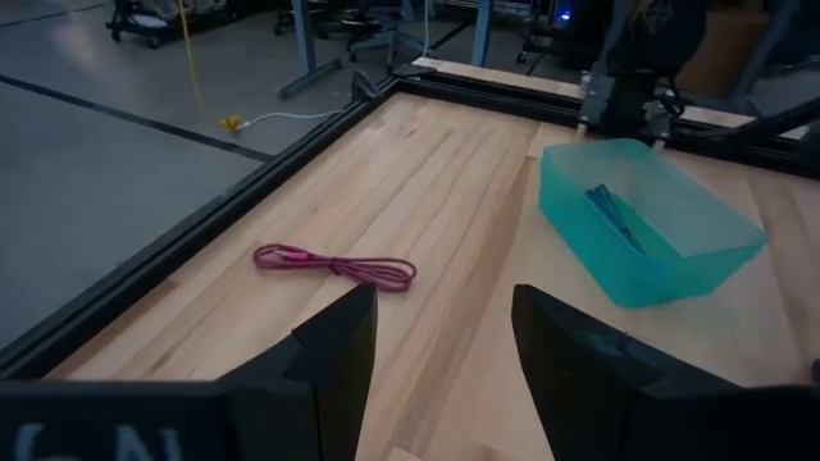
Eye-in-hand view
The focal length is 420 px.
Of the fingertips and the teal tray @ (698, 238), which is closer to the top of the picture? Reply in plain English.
The teal tray @ (698, 238) is nearer the top of the picture than the fingertips.
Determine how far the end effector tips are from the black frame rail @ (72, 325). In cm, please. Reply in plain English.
The Euclidean distance from the gripper fingertips to the black frame rail @ (72, 325) is 34.7 cm.
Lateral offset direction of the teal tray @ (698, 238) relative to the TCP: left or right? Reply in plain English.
From the hand's current position, the teal tray @ (698, 238) is to the right.
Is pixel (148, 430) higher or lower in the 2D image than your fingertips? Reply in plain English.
In the 2D image, pixel (148, 430) appears lower than the fingertips.
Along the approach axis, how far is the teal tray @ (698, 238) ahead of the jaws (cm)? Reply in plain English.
Measured along the approach axis, the fingertips are short of the teal tray @ (698, 238) by 28.2 cm.
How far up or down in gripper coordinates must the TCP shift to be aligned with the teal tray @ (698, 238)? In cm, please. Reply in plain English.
For the arm to point straight at the teal tray @ (698, 238), its up/down shift in gripper coordinates is 8.7 cm down.
